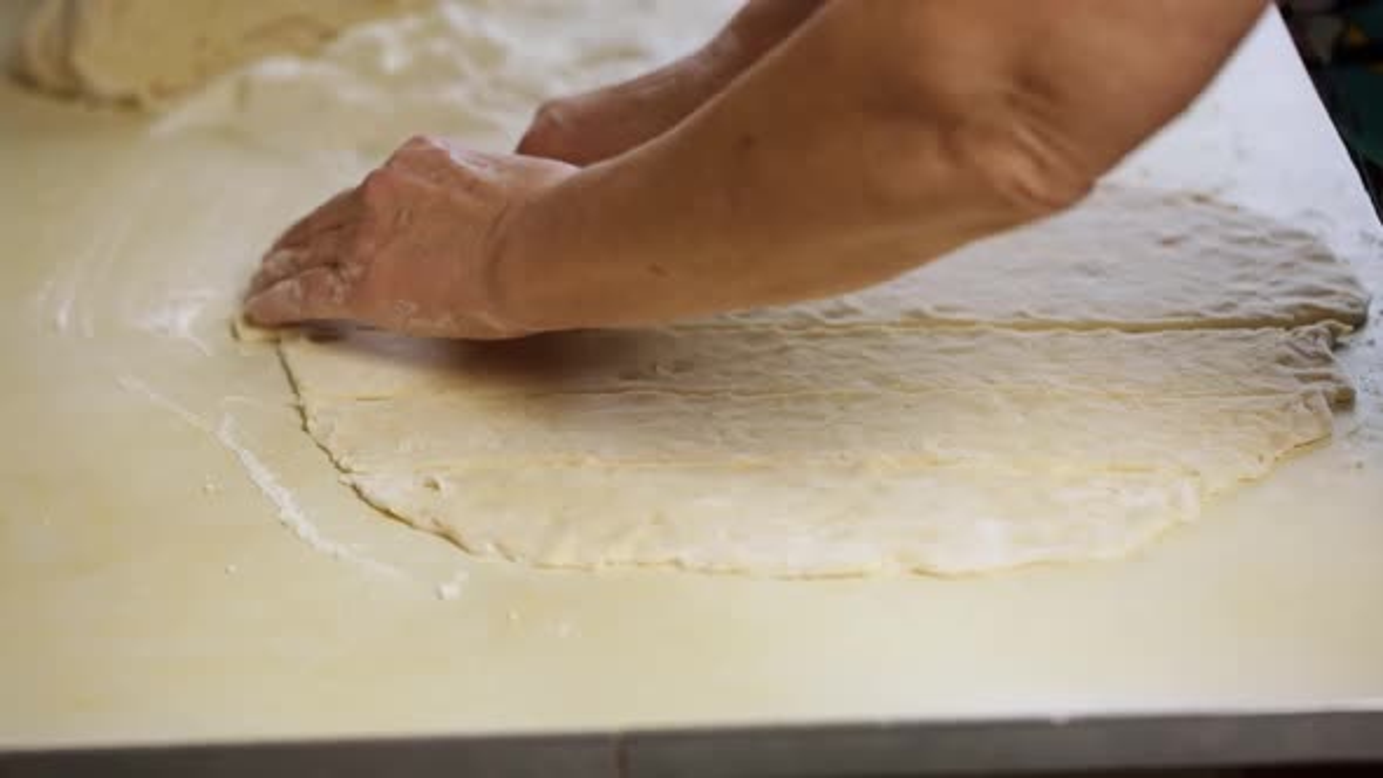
[request] How far back from the lens is the dough under hand at pixel <873, 406>, in m? A rough figure will do.
[reply] roughly 1.19 m
